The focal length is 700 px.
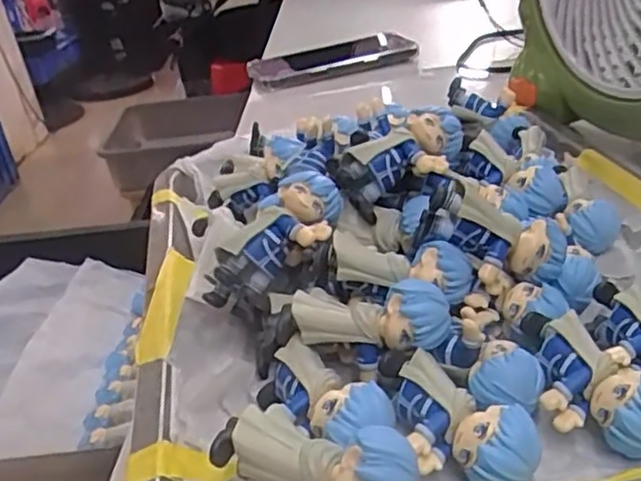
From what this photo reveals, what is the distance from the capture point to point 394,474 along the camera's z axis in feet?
0.651

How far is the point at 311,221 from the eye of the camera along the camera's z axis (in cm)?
29.1

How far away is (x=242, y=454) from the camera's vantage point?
213mm

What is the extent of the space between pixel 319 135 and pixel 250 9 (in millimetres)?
1841

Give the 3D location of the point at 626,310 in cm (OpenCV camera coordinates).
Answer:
(11.4, 2.6, 25.2)

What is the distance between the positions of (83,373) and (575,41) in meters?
0.550

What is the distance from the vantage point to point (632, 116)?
1.368ft

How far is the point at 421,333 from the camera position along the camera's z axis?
24.5 centimetres

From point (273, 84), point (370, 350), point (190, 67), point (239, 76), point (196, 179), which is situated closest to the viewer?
point (370, 350)

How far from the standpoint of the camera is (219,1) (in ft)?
6.917

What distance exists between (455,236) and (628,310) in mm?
71

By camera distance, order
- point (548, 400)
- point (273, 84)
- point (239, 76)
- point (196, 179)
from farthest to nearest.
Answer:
point (239, 76) > point (273, 84) > point (196, 179) > point (548, 400)

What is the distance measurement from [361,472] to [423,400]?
0.138 feet

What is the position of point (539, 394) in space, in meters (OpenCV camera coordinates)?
(0.074, 0.052, 0.231)

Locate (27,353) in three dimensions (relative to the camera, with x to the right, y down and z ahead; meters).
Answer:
(-0.282, 0.110, 0.714)

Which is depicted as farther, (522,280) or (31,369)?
(31,369)

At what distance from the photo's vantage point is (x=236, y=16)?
2181mm

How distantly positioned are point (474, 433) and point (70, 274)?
0.734 meters

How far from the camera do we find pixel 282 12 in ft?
4.256

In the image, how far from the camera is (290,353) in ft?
0.851

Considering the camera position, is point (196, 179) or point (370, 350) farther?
point (196, 179)

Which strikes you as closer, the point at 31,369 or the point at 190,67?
the point at 31,369

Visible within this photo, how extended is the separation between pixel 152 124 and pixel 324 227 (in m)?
1.727
